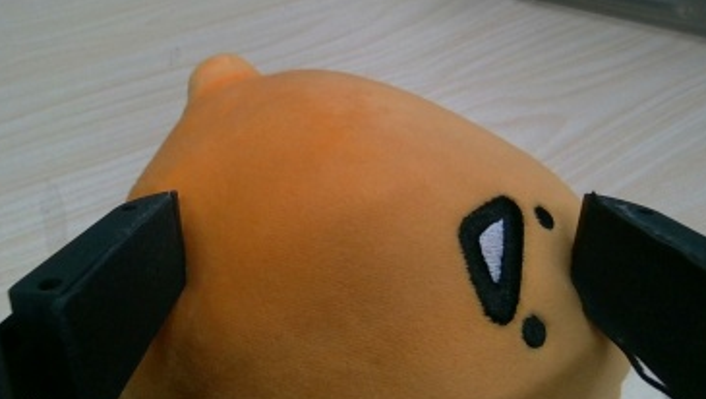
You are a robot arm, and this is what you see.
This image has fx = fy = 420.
Query: which is deeper the spot at (x=691, y=119) or the orange toy near (x=335, y=248)
Use a full sentence.
Result: Comparing how far the spot at (x=691, y=119) and the orange toy near (x=335, y=248) are from the camera, the farther is the spot at (x=691, y=119).
Query: Estimate depth: the spot at (x=209, y=305). Use a full sentence.
Result: From the viewpoint of this photo, the spot at (x=209, y=305) is 8.7 centimetres away.
Query: What distance separates the spot at (x=472, y=188) from the camera? Use a full sentence.
Result: The distance from the camera to the spot at (x=472, y=188) is 9.4 centimetres.
Query: Estimate the distance from the camera to the spot at (x=207, y=231). Use a full sentence.
Result: The spot at (x=207, y=231) has a depth from the camera of 9.2 centimetres.
Query: Depth estimate for the spot at (x=279, y=256), please. Use a full sentence.
Result: The camera depth at the spot at (x=279, y=256) is 8.6 centimetres.
Query: i need the depth for the spot at (x=335, y=374)
Use a full sentence.
Result: The depth of the spot at (x=335, y=374) is 8.1 centimetres.
